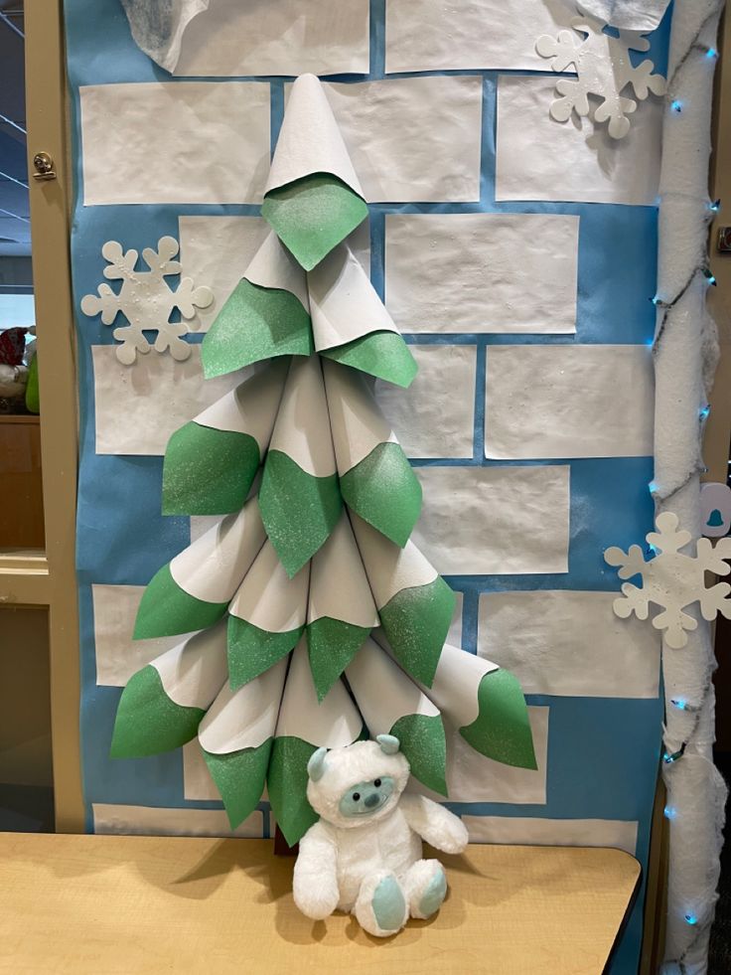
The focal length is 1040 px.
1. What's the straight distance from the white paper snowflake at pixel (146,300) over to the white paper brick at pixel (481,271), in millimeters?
About 575 mm, straight-line.
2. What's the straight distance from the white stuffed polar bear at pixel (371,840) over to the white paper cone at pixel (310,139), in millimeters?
About 1129 mm, straight-line.
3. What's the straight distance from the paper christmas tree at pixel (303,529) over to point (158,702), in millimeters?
About 397 mm, straight-line.
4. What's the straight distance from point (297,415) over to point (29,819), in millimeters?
About 995 mm, straight-line.
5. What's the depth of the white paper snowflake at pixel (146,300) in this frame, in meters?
Looks like 1.790 m.
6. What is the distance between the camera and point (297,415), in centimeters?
The depth is 166.0 cm.
